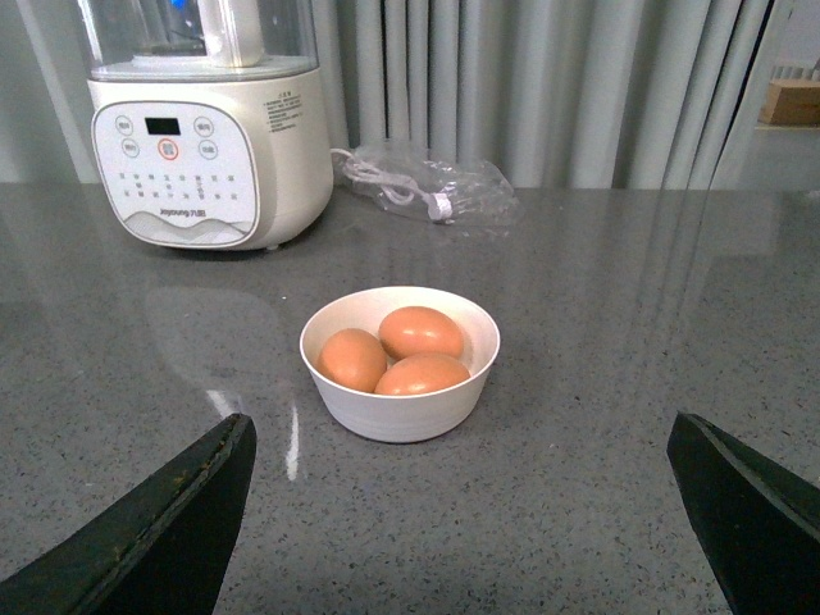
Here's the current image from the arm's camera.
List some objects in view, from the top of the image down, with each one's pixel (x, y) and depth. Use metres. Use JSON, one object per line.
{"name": "clear plastic bag", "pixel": [401, 177], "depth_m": 0.661}
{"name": "white power cable", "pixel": [401, 190], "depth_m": 0.659}
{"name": "brown egg", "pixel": [405, 332], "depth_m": 0.328}
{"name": "brown egg", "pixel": [352, 358], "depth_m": 0.298}
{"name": "brown egg", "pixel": [428, 372], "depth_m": 0.280}
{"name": "white bowl", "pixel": [372, 417], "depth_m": 0.274}

